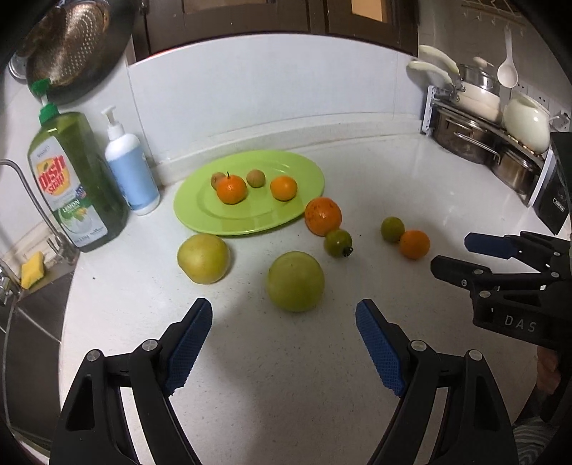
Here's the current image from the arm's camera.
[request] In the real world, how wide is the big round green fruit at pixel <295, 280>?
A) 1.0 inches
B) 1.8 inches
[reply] B) 1.8 inches
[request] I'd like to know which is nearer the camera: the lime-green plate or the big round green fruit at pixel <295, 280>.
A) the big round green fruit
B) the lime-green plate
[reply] A) the big round green fruit
